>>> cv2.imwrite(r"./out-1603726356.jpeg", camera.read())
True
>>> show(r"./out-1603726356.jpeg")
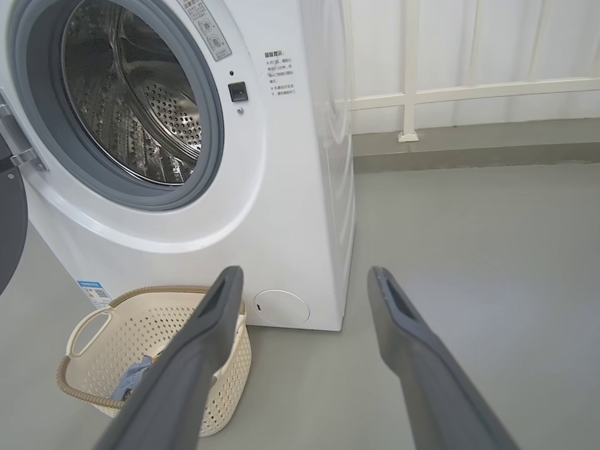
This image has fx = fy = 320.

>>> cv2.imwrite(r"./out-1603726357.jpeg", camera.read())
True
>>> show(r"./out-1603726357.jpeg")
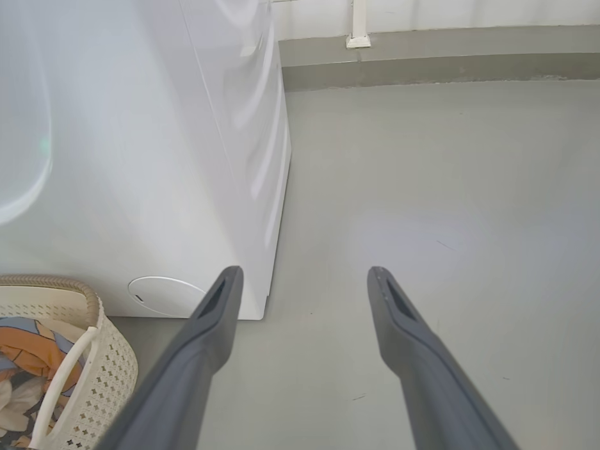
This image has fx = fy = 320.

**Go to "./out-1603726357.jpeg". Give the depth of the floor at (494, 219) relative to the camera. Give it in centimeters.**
52.0cm.

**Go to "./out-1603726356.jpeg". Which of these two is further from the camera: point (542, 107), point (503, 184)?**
It would be point (542, 107).

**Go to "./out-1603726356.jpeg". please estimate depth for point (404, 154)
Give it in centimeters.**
It's about 106.4cm away.

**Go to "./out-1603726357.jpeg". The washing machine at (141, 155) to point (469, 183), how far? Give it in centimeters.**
Looks like 56.0cm.

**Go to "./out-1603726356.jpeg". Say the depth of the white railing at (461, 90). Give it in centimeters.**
Estimated at 101.1cm.

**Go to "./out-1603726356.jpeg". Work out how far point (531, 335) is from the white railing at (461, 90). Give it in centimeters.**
About 78.8cm.

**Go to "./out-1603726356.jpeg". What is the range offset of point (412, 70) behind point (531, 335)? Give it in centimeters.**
Point (412, 70) sits 44.5cm further back.

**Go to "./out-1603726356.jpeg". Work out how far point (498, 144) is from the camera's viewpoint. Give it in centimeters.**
About 103.8cm.

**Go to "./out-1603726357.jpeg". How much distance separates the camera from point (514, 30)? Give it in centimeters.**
91.1cm or so.

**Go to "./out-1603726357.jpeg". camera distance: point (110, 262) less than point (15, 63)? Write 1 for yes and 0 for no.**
0

